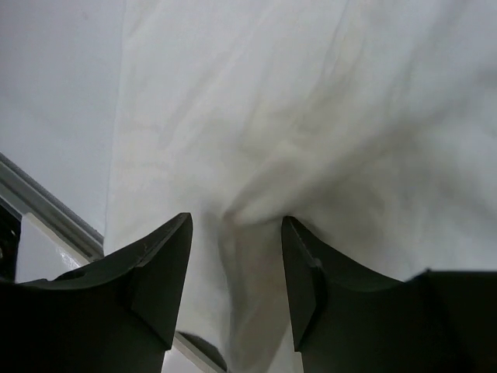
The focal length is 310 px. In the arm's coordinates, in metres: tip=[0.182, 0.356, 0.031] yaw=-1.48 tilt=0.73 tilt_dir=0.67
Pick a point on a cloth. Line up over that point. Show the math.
Cloth: at (342, 116)
Going straight down, the gripper lands at: (249, 214)
Gap right in the image: about 0.043 m
Gap up in the image: about 0.052 m
Image right, in the arm's axes = (cos(yaw), sin(yaw)) = (cos(-1.48), sin(-1.48)) = (0.091, -0.996)
Image up, in the arm's axes = (-sin(yaw), cos(yaw)) = (0.996, 0.091)
Move = gap right * image right + gap up * image up = 0.043 * (0.091, -0.996) + 0.052 * (0.996, 0.091) = (0.056, -0.038) m
New position = tip + move = (0.182, 0.356) + (0.056, -0.038) = (0.238, 0.318) m
Distance to move = sqrt(0.056^2 + (-0.038)^2) = 0.068 m
Lined up already (within 0.02 m)? 0.068 >= 0.02, so no
